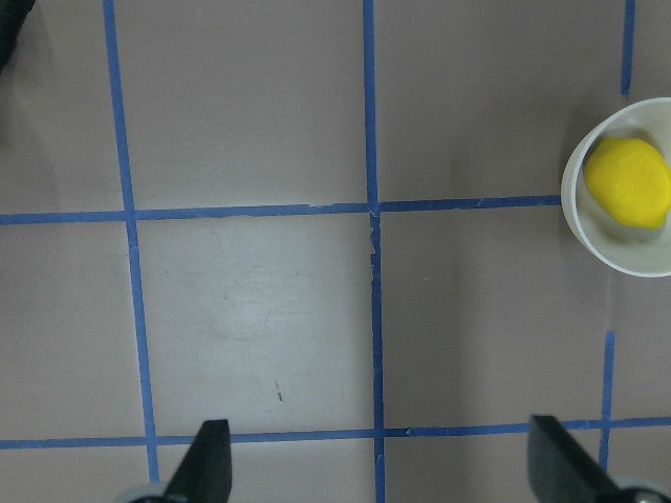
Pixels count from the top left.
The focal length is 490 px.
In the gripper's frame of reference, is the lemon near (629, 181) up or down from the jaws' axis, and how much? I need it in meters. No need to be exact. Answer in JSON. Use signs: + is down.
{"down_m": -0.09}
In the gripper frame, how far must I translate up or down so I'm aligned with the bowl near (629, 260)? I need it in meters. No need to be exact. Answer in JSON. Positive means down.
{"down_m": -0.02}
Is the gripper to the left of the lemon near (629, 181) in the image? Answer in JSON.
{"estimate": true}
how far forward along the gripper's pointing direction is the bowl near (629, 260) relative to the finger tips
I need it in meters. No need to be exact. Answer in JSON.
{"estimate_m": 0.30}
